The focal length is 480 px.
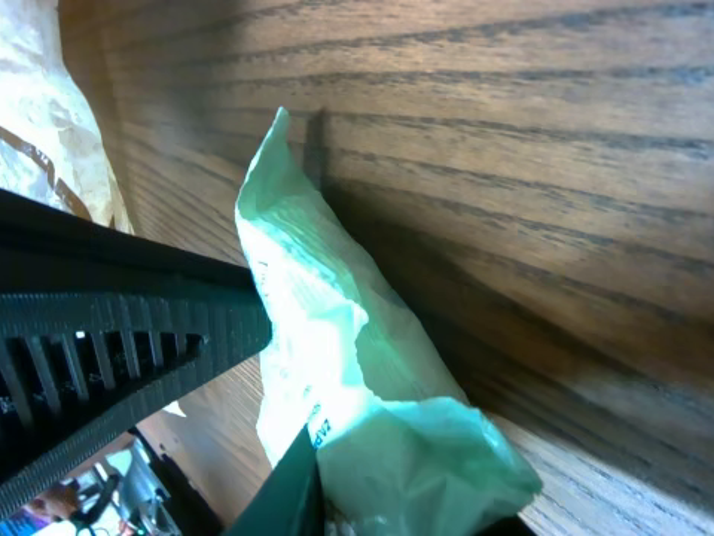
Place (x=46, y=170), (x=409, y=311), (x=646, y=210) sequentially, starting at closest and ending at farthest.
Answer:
1. (x=646, y=210)
2. (x=409, y=311)
3. (x=46, y=170)

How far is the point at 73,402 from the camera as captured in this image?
10.2 centimetres

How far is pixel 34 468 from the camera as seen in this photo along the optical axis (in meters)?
0.097

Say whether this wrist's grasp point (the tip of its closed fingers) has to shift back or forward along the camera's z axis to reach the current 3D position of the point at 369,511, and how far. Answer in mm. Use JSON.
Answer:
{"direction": "back", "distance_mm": 30}

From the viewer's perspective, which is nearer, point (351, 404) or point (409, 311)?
point (351, 404)

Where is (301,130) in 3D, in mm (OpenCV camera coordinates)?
(-12, -30, 106)

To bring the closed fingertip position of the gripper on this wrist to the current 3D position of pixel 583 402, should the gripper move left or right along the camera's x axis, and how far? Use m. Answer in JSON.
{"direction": "right", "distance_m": 0.031}

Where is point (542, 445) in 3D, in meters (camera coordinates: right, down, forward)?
(0.035, 0.034, 0.090)

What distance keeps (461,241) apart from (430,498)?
42mm

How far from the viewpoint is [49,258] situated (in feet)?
0.292

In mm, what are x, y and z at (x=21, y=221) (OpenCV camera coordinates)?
(-61, -9, 93)

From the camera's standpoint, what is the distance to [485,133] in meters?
0.072

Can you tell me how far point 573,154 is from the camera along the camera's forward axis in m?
0.063

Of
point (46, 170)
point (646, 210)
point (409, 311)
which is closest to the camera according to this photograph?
point (646, 210)

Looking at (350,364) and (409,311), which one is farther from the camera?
(409,311)

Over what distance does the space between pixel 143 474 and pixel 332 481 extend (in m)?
0.524

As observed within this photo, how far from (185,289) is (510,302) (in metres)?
0.065

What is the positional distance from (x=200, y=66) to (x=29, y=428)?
9.1 cm

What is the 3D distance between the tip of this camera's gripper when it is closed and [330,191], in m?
0.054

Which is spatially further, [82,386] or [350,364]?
[82,386]

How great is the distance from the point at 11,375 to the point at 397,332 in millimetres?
71

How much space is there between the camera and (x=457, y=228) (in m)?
0.083

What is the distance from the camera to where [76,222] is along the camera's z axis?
100 millimetres

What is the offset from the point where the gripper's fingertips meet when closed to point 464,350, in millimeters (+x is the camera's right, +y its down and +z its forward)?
(14, -18, 0)

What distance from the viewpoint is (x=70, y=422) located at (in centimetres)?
10.0

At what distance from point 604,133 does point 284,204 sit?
0.056m

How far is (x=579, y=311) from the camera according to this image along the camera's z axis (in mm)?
71
